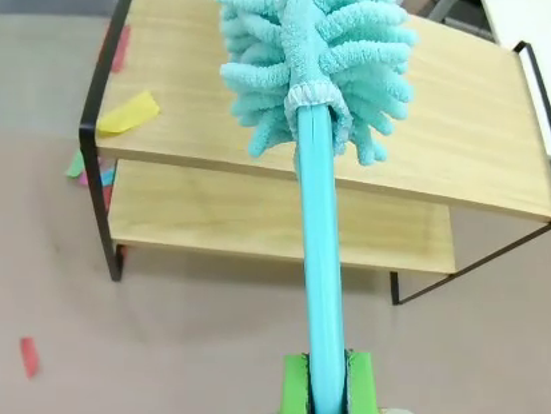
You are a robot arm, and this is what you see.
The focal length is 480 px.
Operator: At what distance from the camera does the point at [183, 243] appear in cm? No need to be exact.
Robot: About 48 cm.
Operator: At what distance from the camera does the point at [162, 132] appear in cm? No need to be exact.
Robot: About 32 cm.
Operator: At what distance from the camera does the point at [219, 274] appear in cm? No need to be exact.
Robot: About 65 cm.
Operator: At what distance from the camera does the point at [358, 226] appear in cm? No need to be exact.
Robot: About 54 cm.
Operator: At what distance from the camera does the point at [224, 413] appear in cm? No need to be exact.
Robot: About 57 cm.
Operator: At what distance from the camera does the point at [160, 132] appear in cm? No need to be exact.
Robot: About 32 cm.
